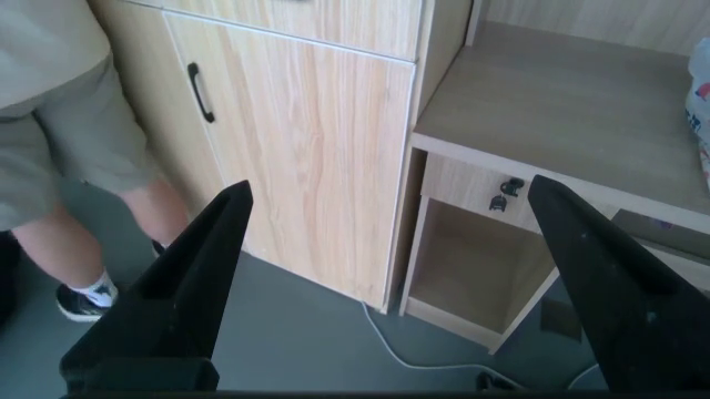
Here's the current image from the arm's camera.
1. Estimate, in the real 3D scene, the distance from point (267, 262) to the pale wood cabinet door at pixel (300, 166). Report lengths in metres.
About 0.576 m apart.
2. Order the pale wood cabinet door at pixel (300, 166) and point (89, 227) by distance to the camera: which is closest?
The pale wood cabinet door at pixel (300, 166) is nearer the lens.
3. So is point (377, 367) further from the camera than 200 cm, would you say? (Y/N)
N
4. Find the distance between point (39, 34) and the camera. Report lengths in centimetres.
Roughly 52.6 cm from the viewpoint.
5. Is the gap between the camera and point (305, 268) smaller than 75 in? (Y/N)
Y
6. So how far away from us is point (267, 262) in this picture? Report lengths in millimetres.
It's about 1202 mm away.
